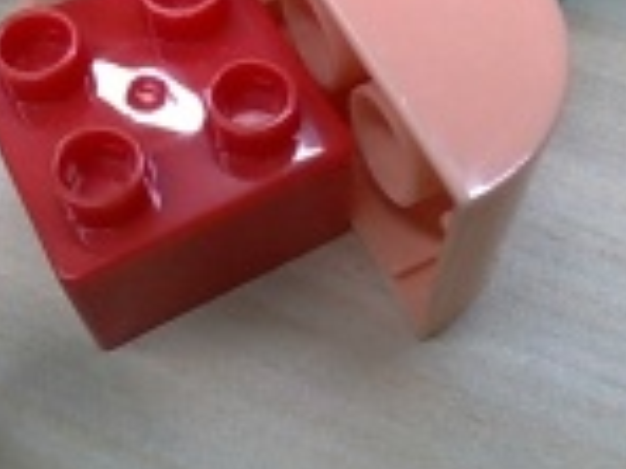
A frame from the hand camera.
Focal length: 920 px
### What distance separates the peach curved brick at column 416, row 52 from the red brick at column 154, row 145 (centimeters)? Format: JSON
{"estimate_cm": 2.8}

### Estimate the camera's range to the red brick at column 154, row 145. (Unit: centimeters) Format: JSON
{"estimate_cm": 9.1}

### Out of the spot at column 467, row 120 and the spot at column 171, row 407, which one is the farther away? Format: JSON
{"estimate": "spot at column 171, row 407"}

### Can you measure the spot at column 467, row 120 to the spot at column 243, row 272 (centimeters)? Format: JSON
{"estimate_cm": 3.5}

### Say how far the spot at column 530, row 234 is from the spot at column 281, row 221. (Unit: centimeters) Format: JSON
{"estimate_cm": 3.1}

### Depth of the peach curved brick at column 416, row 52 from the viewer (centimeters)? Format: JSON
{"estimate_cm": 8.1}

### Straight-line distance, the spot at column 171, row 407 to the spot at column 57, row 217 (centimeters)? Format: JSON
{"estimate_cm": 2.5}

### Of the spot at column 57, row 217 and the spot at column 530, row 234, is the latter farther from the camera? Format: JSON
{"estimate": true}

